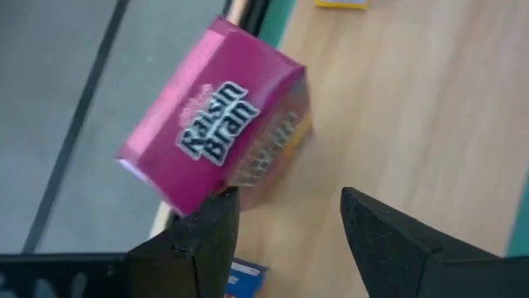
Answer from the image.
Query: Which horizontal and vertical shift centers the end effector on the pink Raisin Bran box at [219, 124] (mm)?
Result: left: 27 mm, up: 32 mm
